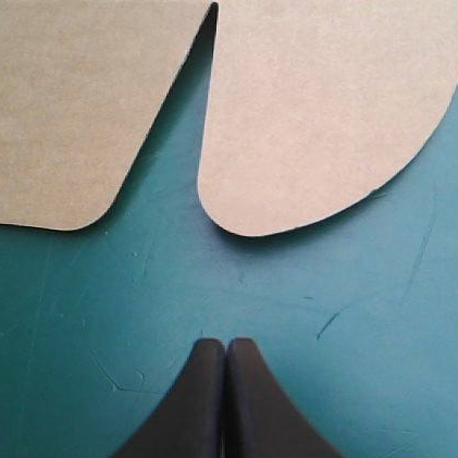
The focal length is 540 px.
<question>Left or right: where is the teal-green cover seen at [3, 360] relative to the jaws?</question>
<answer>Left</answer>
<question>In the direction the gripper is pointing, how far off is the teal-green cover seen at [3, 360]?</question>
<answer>Approx. 71 millimetres</answer>
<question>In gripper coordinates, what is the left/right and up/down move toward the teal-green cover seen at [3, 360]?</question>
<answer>Left by 83 millimetres, then down by 43 millimetres</answer>
